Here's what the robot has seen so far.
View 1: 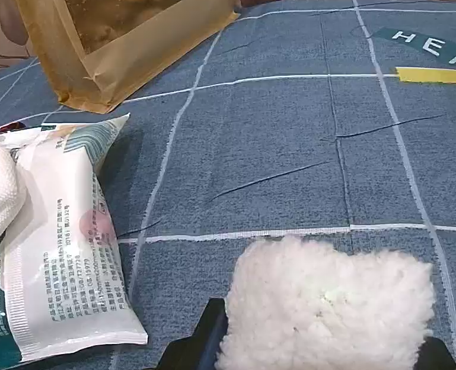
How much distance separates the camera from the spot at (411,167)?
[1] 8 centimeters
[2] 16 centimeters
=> 2
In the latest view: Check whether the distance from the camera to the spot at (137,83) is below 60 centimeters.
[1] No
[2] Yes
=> 2
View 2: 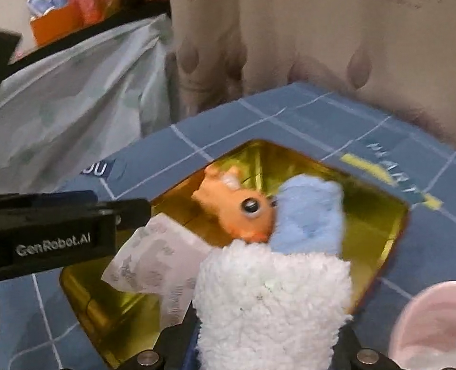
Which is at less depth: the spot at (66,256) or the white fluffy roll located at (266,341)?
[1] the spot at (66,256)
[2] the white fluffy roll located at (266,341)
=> 2
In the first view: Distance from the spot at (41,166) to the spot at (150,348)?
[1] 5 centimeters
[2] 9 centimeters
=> 2
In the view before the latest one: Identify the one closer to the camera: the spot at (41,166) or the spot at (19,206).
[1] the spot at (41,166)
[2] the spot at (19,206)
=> 2
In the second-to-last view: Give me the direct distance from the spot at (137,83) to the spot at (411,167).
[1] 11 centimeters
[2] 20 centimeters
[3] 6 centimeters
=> 2
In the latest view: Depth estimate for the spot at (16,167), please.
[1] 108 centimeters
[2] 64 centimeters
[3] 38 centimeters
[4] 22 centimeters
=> 2
